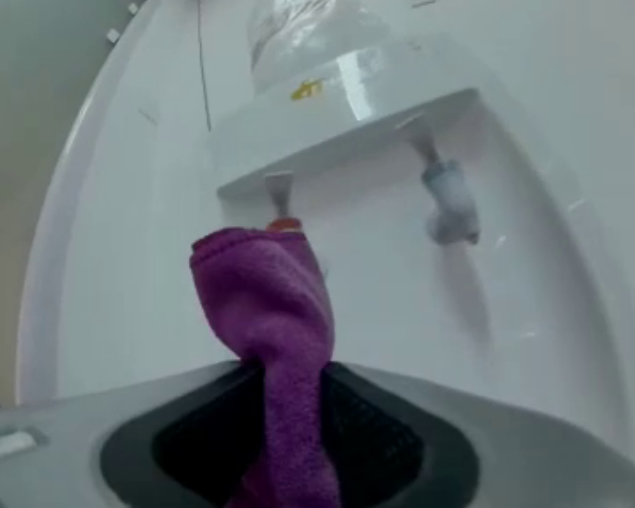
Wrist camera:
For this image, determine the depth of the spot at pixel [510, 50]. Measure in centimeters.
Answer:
47.1
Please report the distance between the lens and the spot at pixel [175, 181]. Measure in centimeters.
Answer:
68.3
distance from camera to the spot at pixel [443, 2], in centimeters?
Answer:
57.8
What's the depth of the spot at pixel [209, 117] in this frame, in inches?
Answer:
28.3
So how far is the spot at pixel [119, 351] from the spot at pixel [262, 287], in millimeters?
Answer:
612
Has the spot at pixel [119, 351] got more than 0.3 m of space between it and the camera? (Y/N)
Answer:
Y
